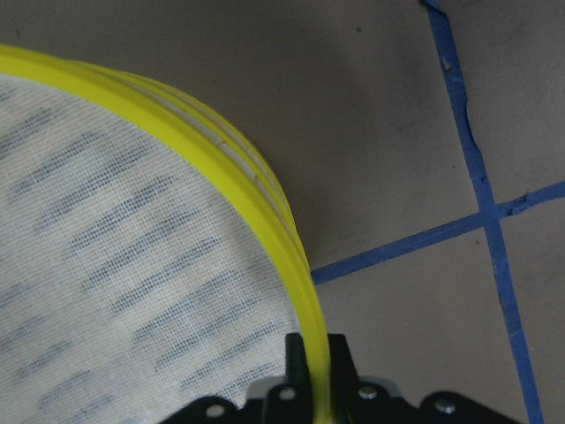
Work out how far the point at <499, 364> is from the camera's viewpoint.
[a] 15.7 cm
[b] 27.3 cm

b

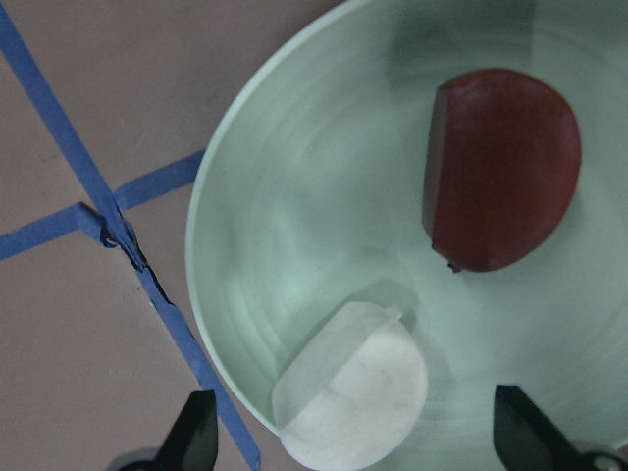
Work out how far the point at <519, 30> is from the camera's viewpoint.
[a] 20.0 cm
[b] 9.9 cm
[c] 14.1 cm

c

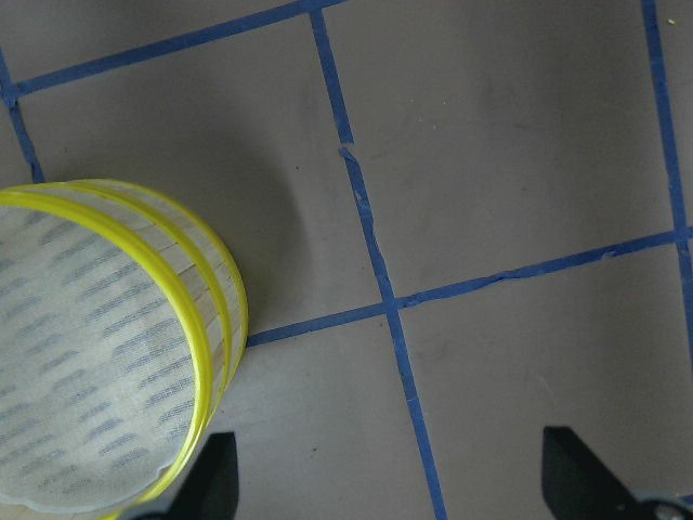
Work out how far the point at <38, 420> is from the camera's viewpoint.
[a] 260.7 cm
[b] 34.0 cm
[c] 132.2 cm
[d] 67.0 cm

b

